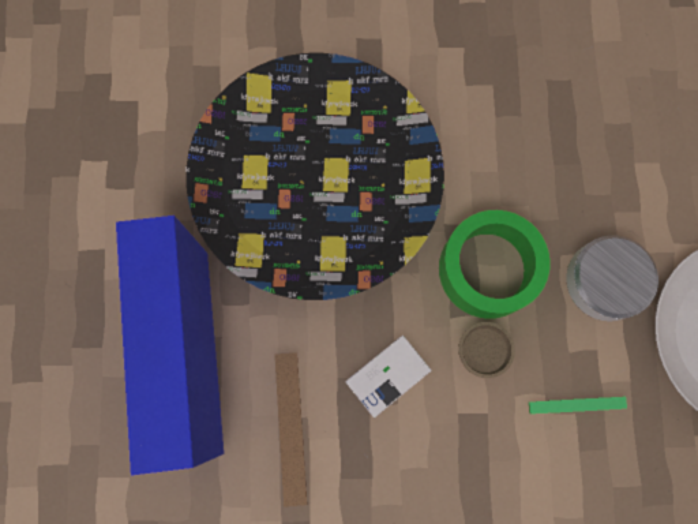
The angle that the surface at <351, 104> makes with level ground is 1 degree.
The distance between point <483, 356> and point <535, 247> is 0.12 m.
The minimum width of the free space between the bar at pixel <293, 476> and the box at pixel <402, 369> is 0.05 m.
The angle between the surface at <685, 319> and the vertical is 90 degrees.
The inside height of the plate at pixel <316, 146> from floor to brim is 0.02 m.
